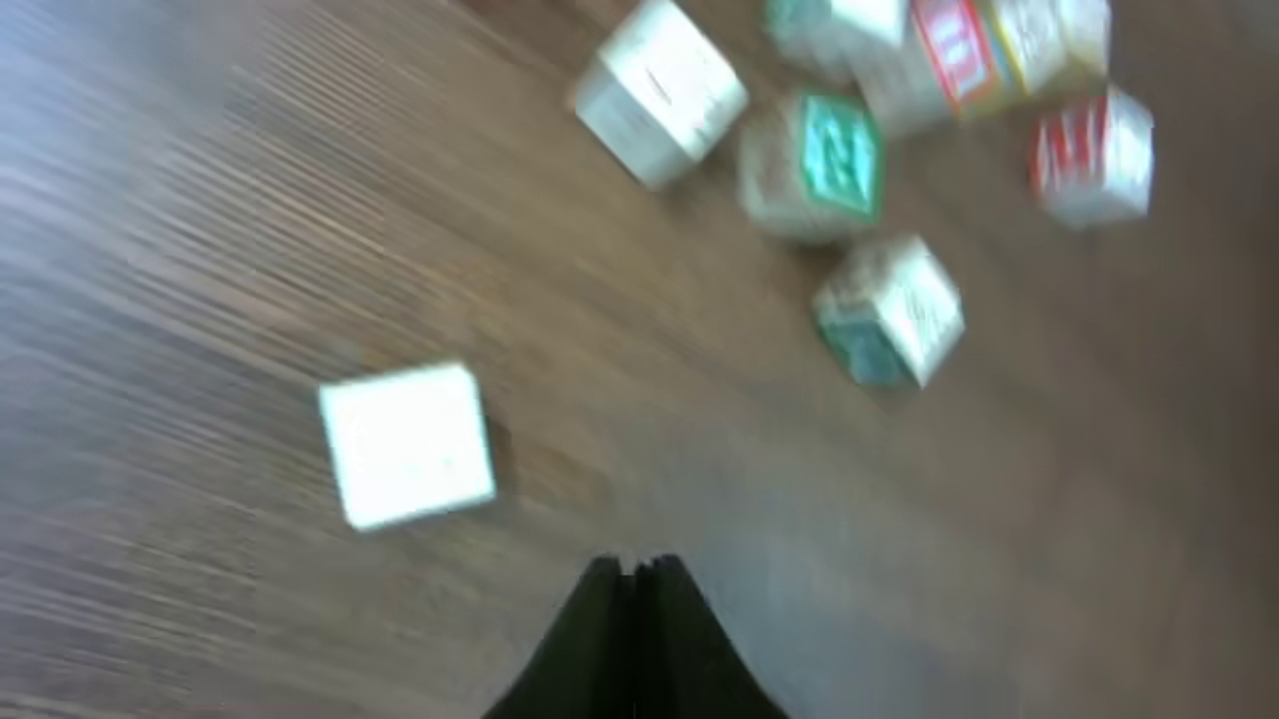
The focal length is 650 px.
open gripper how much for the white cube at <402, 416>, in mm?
~32 mm
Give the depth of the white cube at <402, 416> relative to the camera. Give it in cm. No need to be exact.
~14 cm
